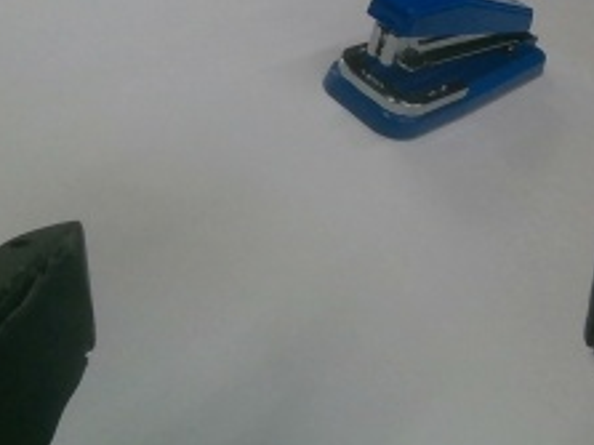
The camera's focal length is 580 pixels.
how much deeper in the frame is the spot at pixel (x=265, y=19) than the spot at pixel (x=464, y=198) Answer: 0.078 m
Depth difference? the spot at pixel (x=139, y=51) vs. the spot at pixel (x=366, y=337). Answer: 0.092 m
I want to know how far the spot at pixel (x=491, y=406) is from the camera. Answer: 0.182 m
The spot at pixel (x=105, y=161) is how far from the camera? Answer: 0.228 m
